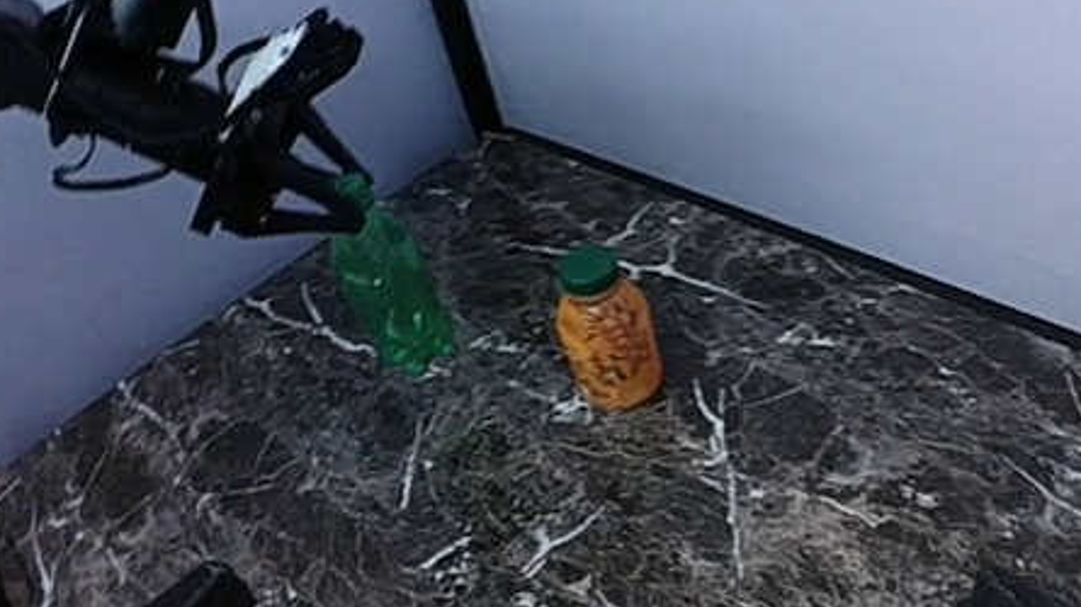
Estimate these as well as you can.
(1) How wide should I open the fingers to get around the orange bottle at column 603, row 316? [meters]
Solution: Approximately 0.06 m.
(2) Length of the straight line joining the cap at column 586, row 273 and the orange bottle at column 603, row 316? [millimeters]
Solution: 31 mm
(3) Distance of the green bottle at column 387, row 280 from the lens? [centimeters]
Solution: It's roughly 53 cm from the lens.
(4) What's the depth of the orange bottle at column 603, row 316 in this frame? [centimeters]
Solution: Around 54 cm.
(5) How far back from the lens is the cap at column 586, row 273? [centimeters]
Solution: It's roughly 54 cm from the lens.
